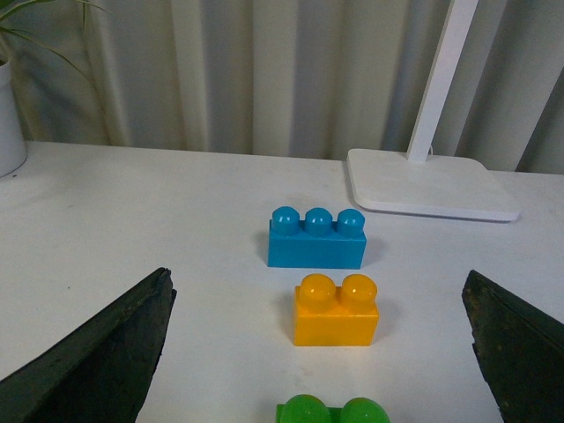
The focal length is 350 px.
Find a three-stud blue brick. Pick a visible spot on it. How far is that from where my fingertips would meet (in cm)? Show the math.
Where the fingertips would meet: pixel (317, 280), depth ≈ 10.2 cm
Three-stud blue brick: pixel (316, 239), depth ≈ 34.1 cm
Forward = object depth - fingertip depth = 34.1 - 10.2 = 23.9 cm
Right of the fingertips ≈ 2.4 cm
Down from the fingertips ≈ 0.3 cm
Total distance = √(forward² + right² + down²) = √(23.9² + 2.4² + 0.3²) = 24.0 cm
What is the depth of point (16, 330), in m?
0.283
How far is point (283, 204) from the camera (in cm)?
46.6
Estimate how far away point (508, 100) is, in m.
0.587
